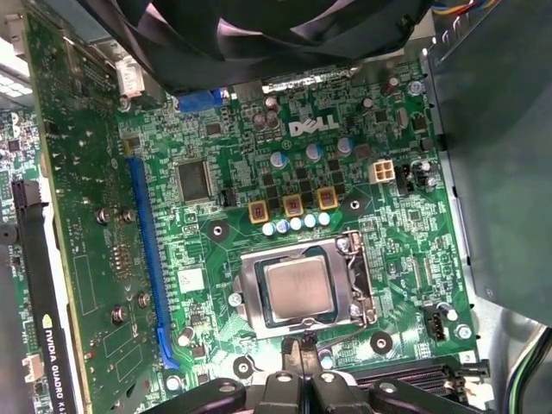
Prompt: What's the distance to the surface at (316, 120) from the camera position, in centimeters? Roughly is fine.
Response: ~19 cm

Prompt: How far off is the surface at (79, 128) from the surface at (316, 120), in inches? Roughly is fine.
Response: ~4 in

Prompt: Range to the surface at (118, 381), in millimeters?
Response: ~132 mm

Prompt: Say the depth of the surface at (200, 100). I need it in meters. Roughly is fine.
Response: ~0.18 m

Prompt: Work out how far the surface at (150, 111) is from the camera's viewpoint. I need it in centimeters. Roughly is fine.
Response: ~19 cm

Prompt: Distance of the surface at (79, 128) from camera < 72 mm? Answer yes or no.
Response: no

